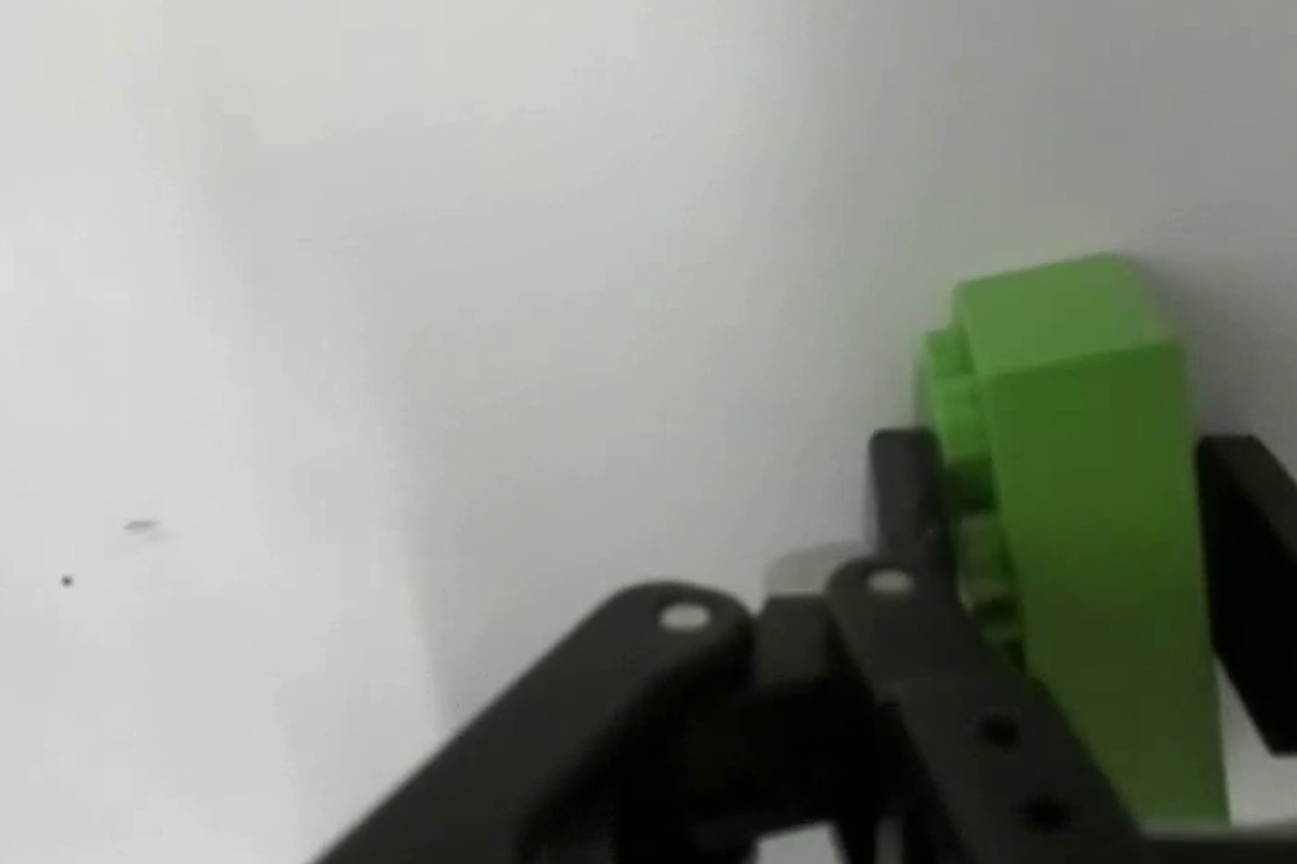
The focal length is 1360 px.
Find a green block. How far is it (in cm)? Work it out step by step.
Pixel: (1057, 406)
Edge pixels: (959, 562), (1198, 534)
Size in the image = √((1198 − 959)² + (562 − 534)²) = 241 px
Physical size ≈ 2.4 cm
Depth = focal length × physical size ÷ size in the image = 1360 × 2.4 ÷ 241 = 13.5 cm
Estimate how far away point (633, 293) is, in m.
0.16
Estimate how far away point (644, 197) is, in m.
0.15
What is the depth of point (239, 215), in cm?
15.6
